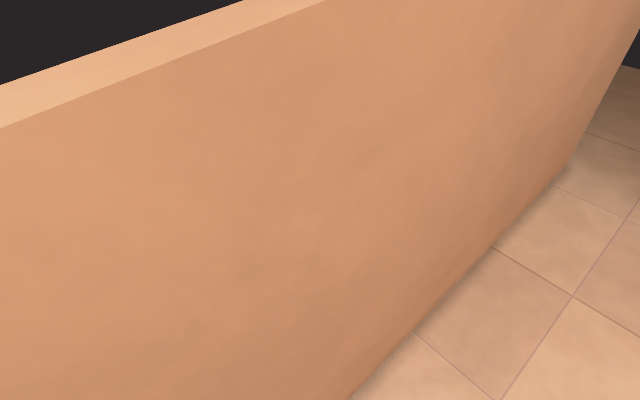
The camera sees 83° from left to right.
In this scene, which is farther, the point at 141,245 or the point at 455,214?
the point at 455,214

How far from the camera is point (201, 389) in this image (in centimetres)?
39.1

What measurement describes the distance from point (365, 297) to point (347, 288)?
0.09 meters

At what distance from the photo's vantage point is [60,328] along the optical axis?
0.23 metres

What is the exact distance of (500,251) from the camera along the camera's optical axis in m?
1.15

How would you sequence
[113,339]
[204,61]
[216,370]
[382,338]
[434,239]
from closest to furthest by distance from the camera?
[204,61] < [113,339] < [216,370] < [434,239] < [382,338]

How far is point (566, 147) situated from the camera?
47.24 inches

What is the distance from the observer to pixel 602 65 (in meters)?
0.94

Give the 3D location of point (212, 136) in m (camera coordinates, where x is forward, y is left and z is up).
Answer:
(0.239, 0.071, 0.042)

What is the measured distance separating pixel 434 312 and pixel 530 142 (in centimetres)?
51.7

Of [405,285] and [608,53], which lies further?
[608,53]

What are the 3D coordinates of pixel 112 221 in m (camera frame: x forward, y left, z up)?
(0.221, 0.126, -0.013)

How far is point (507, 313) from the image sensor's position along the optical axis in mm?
1008

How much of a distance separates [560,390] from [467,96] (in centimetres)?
80.6

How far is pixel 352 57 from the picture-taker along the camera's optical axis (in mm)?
291

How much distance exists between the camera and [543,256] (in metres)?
1.12

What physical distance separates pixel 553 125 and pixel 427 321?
0.61 metres

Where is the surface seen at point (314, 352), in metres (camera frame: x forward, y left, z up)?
(0.566, 0.009, -0.239)

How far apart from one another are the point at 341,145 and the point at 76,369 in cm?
27.3

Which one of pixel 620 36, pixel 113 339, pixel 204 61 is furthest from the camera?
pixel 620 36

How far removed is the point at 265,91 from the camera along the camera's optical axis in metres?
0.25

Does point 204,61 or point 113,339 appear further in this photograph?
point 113,339

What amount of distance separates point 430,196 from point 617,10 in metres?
0.64
